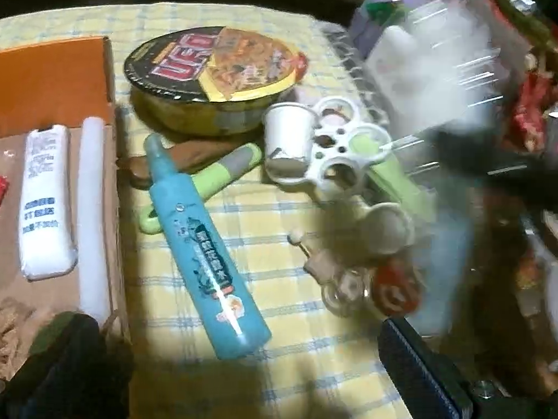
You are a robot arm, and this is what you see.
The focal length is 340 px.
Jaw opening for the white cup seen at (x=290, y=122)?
Around 1.5 in, I'd say.
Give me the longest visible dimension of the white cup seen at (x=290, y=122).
Somewhere around 2.4 in.
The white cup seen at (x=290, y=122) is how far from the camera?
The white cup seen at (x=290, y=122) sits about 10.1 in away.
